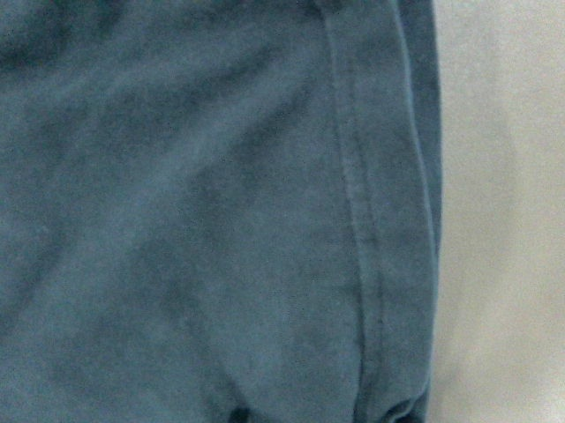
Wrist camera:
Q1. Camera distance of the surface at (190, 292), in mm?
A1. Depth: 144 mm.

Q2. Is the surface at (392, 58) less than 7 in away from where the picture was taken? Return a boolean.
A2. True

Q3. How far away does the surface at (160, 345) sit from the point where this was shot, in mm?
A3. I'd estimate 146 mm.

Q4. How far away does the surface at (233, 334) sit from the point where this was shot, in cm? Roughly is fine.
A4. 14 cm, roughly.

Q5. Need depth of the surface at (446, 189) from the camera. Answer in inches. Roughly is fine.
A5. I'd say 5 in.

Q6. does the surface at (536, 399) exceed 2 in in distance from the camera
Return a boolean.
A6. True

